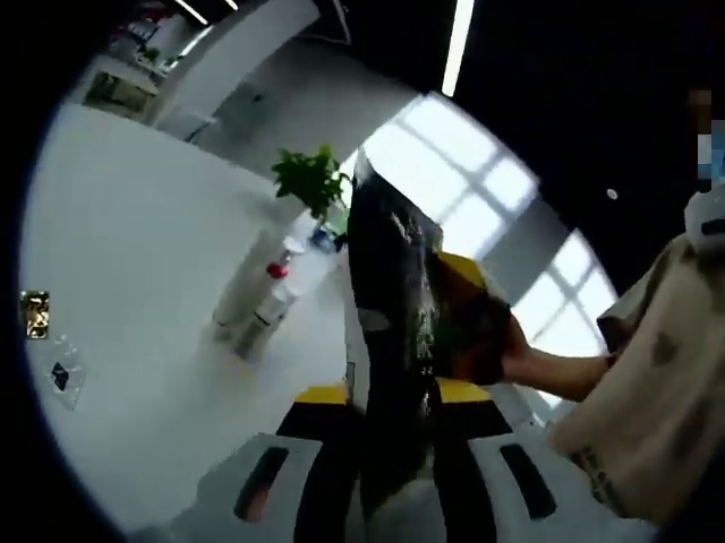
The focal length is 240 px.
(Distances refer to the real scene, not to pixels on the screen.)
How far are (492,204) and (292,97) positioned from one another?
262.7 centimetres

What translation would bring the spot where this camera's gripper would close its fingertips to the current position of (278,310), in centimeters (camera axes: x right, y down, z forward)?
(-13.3, -1.0, 15.4)

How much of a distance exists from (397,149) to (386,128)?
0.974 feet

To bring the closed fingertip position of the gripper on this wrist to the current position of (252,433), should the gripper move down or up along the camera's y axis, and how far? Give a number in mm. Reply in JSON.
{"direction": "down", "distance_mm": 130}

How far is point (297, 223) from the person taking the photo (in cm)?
113.5

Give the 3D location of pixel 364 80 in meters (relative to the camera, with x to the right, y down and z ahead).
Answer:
(-0.261, -2.334, 2.113)

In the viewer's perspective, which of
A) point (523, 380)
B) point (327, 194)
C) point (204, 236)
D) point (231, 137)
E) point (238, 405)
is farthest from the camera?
point (231, 137)

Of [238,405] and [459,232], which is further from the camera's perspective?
[459,232]

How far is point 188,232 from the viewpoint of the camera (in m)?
0.370

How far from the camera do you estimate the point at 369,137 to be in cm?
222.9

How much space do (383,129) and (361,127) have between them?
234mm

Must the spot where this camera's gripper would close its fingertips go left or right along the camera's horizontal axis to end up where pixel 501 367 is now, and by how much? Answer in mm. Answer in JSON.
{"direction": "right", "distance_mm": 135}

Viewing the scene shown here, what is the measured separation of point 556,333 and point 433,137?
2613 mm

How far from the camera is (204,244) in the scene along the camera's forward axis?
0.393 m

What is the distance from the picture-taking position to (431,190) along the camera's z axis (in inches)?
89.84

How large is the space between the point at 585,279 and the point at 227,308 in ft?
10.464

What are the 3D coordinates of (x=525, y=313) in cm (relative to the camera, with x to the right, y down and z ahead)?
(148.9, 38.1, 225.3)

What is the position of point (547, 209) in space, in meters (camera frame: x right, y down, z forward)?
(1.785, -0.759, 2.142)

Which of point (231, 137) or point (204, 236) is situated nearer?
point (204, 236)

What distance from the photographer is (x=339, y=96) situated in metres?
2.137

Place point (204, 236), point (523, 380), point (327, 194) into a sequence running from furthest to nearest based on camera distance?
1. point (327, 194)
2. point (204, 236)
3. point (523, 380)

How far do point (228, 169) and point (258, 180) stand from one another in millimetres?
313

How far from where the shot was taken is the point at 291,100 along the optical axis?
6.934 feet

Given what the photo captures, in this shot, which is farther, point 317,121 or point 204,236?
point 317,121

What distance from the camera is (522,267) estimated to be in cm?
222.3

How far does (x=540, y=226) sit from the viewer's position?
2170 millimetres

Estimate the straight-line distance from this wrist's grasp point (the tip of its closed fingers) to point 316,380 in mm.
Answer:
305
